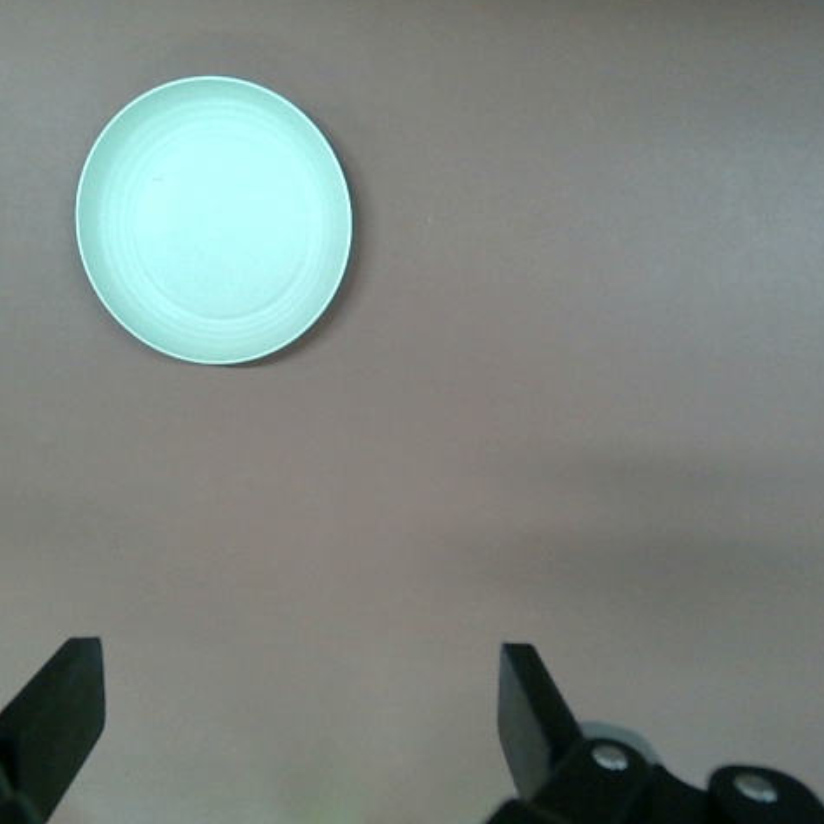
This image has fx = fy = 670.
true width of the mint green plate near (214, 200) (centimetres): 22.8
